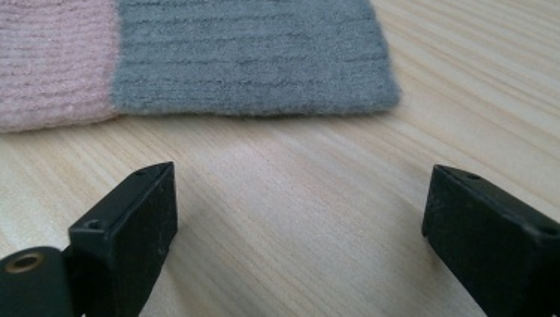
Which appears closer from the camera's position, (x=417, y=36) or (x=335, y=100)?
(x=335, y=100)

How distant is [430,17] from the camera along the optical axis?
155 millimetres

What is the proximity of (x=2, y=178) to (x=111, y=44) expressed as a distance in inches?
2.74

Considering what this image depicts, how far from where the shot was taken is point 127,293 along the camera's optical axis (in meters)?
0.063

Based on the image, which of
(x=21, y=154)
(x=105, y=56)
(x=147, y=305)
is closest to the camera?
(x=147, y=305)

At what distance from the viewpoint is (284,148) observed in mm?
118

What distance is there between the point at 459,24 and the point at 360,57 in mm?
55

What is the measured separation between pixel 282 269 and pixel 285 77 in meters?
0.075

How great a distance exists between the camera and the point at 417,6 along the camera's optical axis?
0.158 meters

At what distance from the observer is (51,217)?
4.03 inches

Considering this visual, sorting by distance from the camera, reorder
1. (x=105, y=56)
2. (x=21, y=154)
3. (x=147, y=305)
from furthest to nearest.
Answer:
(x=105, y=56) > (x=21, y=154) > (x=147, y=305)

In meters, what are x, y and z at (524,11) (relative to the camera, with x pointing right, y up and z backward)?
(0.116, 0.070, -0.157)

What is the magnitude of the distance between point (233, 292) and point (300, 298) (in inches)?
0.77

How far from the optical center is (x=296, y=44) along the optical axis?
14.2 centimetres

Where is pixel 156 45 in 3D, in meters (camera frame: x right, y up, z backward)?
(-0.055, 0.050, -0.142)

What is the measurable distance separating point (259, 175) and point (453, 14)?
4.92 inches

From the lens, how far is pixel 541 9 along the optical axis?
6.22 inches

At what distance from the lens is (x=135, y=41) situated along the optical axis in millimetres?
142

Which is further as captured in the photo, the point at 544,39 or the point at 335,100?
the point at 544,39

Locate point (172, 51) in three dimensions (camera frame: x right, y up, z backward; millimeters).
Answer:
(-47, 47, -140)

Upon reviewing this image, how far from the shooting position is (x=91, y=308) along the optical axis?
0.198 ft

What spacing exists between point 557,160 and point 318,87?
8.9 centimetres

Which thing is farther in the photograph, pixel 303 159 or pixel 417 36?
pixel 417 36
